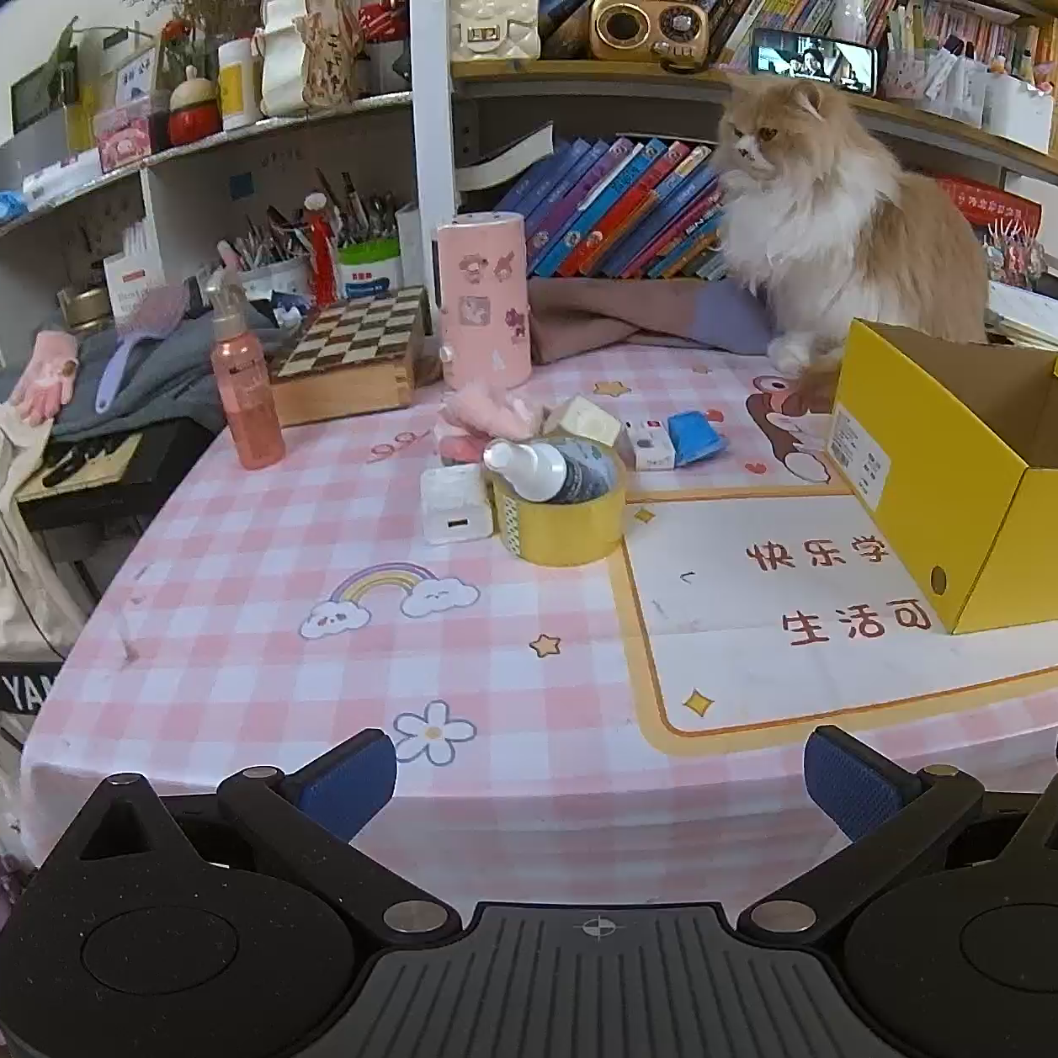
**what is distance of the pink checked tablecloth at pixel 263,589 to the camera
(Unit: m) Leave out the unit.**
0.363

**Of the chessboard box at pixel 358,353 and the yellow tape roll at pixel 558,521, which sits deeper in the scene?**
chessboard box

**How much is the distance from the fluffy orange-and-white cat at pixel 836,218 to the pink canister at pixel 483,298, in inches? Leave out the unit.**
13.1

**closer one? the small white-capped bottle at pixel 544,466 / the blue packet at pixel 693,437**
small white-capped bottle

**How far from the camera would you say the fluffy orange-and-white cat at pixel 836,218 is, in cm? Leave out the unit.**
48.3

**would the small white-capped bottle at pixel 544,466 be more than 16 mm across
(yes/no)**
yes

